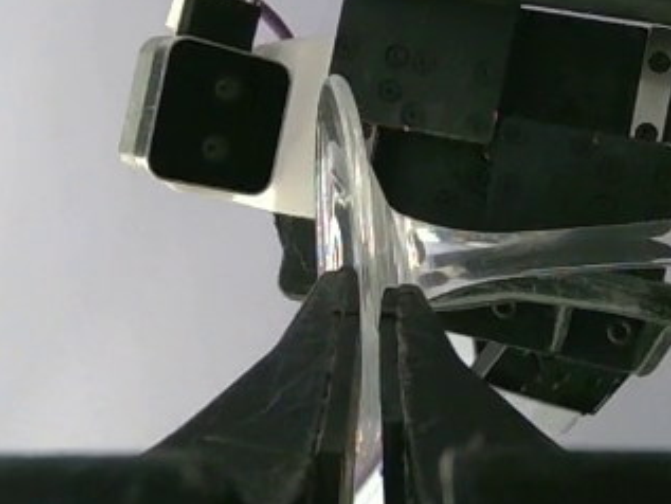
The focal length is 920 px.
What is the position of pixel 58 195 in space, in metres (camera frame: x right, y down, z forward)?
(-0.236, -0.049, 0.796)

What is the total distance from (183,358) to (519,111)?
629mm

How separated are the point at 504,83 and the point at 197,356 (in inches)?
24.74

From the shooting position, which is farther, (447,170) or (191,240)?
(191,240)

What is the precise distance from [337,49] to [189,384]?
0.633 metres

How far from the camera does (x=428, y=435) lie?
0.264 feet

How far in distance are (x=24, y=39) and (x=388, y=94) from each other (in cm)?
59.0

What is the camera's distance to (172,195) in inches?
31.18

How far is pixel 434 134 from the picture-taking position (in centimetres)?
24.7

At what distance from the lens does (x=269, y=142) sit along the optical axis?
0.276 metres

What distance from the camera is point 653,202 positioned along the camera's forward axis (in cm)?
23.2

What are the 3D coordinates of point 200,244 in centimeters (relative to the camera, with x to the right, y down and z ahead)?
(-11.6, -0.8, 80.4)

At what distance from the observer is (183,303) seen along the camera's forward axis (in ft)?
2.695

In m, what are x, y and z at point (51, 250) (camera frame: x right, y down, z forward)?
(-0.245, -0.002, 0.812)

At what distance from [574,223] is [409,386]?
0.156 meters

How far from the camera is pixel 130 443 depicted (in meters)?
0.867

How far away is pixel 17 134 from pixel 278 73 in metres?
0.566

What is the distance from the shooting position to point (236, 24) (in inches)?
10.70

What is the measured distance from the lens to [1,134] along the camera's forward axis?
2.566ft
